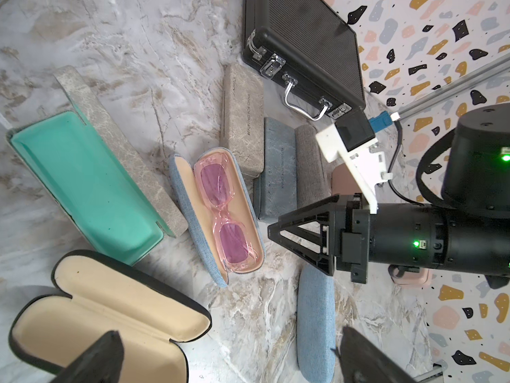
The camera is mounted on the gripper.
Operator: What is the up/down distance the TCP must travel in the tool frame to align with the teal case at [63, 150]?
1. up 0.033 m
2. down 0.033 m
Robot: 1
Operator: how far forward must the claw go to be level with the teal case at [63, 150]
1. 0.176 m
2. 0.346 m
3. 0.683 m
Robot: 1
Operator: State whether the teal case at [63, 150] appears left or right of the gripper.
1. left
2. right
Robot: 1
